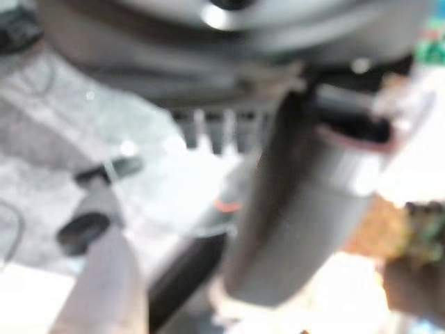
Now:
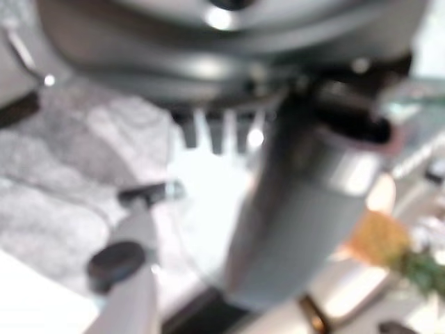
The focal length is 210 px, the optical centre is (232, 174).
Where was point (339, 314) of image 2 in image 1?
hidden
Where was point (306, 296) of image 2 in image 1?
hidden
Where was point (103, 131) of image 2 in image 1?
[40, 116]
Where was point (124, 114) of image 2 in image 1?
[58, 96]
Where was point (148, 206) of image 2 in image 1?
[107, 183]
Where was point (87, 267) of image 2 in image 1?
[56, 236]
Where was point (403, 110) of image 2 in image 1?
hidden
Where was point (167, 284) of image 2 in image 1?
[147, 251]
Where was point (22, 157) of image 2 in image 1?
out of view
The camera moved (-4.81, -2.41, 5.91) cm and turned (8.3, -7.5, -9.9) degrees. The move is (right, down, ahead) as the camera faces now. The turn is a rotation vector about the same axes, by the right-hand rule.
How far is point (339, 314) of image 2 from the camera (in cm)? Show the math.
In image 1: hidden, so can't triangulate
Estimated depth ≈ 58.7 cm
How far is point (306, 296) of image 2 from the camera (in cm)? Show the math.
In image 1: hidden, so can't triangulate
Estimated depth ≈ 69.5 cm
